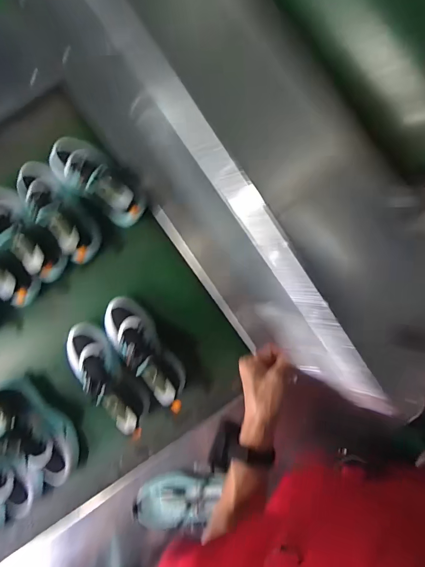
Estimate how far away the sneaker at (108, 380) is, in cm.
70.7
